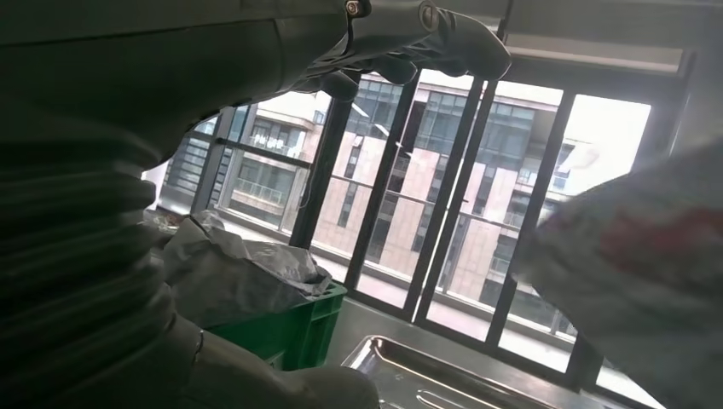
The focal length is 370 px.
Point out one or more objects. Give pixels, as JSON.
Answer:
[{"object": "steel tray", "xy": [419, 379]}, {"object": "grey package", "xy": [239, 277]}]

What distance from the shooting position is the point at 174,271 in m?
0.221
